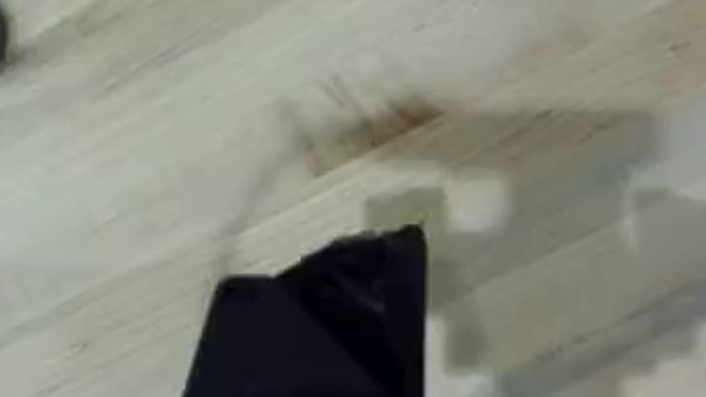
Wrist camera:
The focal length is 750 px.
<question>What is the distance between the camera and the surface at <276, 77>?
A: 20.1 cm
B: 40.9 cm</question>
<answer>B</answer>
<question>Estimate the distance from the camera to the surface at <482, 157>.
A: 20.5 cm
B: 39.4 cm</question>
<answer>B</answer>
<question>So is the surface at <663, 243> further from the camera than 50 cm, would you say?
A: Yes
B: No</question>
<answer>B</answer>
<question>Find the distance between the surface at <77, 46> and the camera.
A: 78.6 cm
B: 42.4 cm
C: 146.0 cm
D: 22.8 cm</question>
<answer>B</answer>
